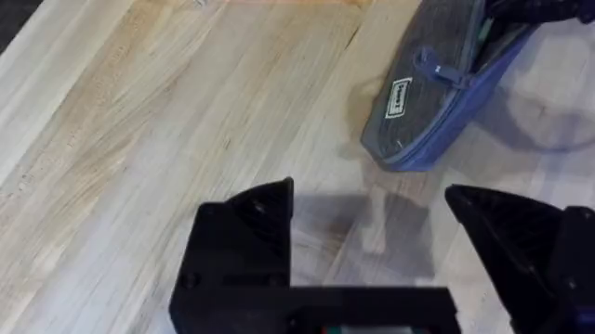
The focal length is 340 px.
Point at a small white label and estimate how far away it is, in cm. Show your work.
Pixel: (397, 102)
Opposite edges: (394, 117), (403, 79)
Size in the image = √((403 - 394)² + (117 - 79)²) = 39 px
Physical size ≈ 3.6 cm
Distance = focal length × physical size / size in the image = 340 × 3.6 / 39 = 31.4 cm
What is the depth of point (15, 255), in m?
0.320
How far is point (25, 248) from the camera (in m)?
0.321
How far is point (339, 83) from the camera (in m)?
0.355
